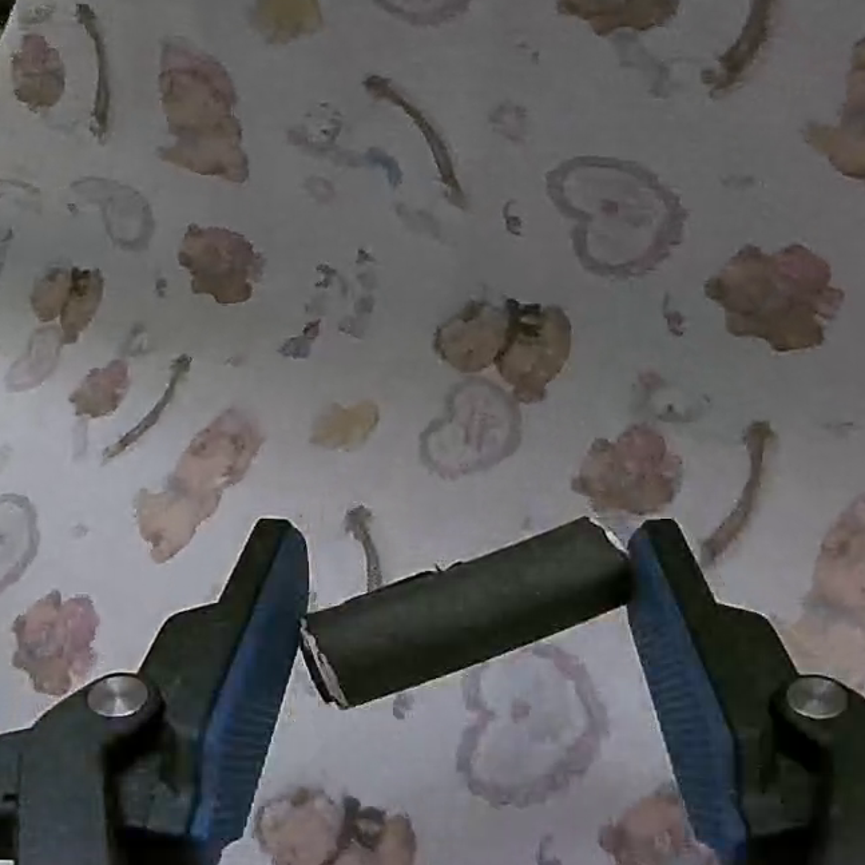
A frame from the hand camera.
what is distance of the dark tube at pixel (468, 611) to the camera
No need to be exact. -> 11 cm
Could you tell me how long the dark tube at pixel (468, 611) is in the real world? No need to be exact. -> 5 cm
